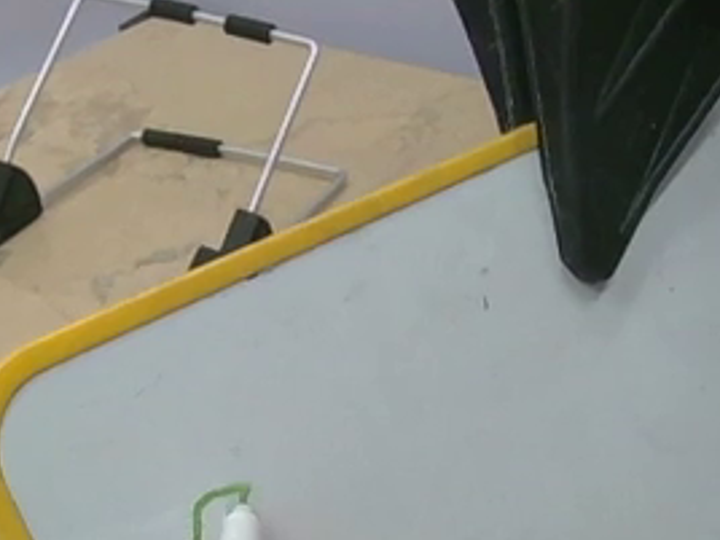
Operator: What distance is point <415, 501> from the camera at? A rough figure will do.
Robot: About 22cm from the camera.
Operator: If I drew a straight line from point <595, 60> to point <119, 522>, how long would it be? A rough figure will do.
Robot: It comes to 15cm.
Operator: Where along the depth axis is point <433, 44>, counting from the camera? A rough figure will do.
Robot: It's about 80cm away.
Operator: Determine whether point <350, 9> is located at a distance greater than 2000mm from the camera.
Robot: No.
